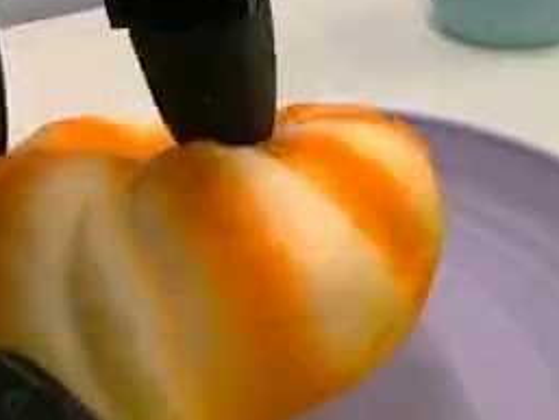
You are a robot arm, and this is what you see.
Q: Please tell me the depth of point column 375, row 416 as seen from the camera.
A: 22.0 cm from the camera.
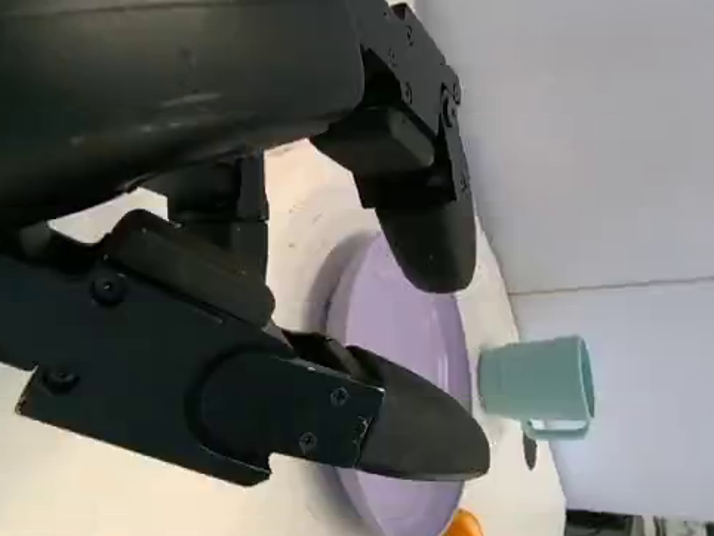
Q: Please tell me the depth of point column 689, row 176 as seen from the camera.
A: 57.5 cm from the camera.
